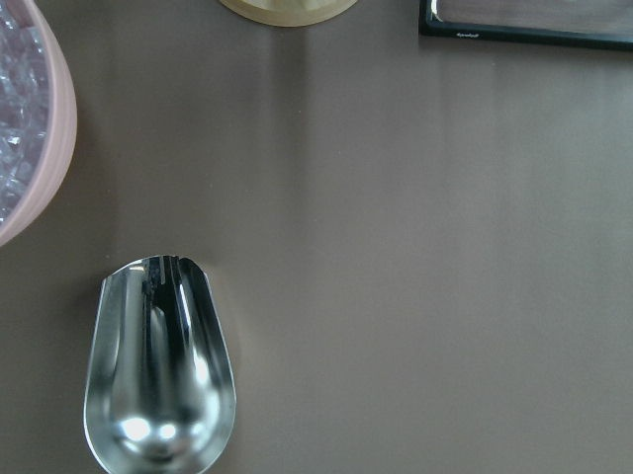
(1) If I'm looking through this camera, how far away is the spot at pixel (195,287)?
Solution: 31.0 cm.
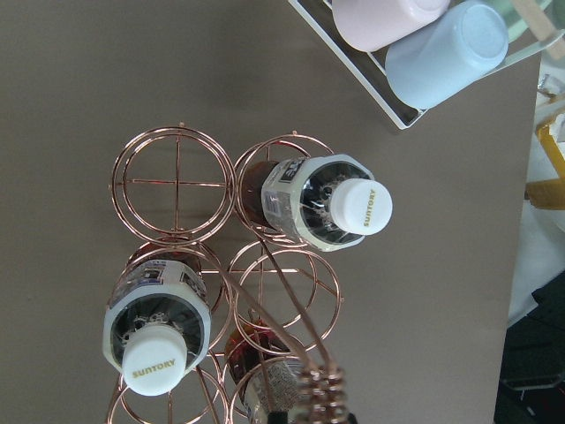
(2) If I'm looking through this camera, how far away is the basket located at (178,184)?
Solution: 43.9 cm.
